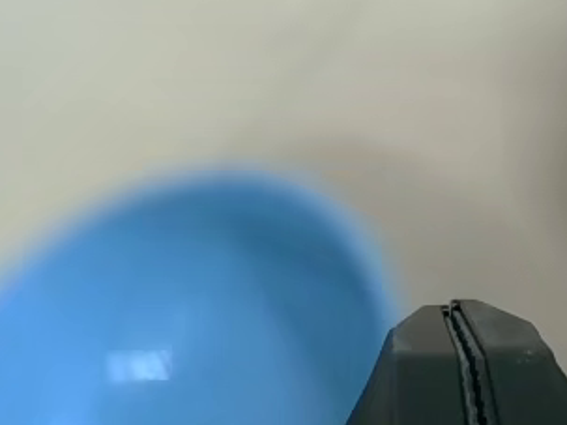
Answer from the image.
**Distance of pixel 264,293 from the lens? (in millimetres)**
around 202 millimeters

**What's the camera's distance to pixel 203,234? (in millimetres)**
around 205 millimeters

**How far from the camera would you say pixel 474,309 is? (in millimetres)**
around 87 millimeters

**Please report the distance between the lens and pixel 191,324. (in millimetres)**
around 211 millimeters

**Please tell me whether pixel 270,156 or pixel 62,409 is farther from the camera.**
pixel 270,156

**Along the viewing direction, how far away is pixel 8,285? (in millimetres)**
around 221 millimeters

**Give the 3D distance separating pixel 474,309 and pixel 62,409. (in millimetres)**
around 161 millimeters

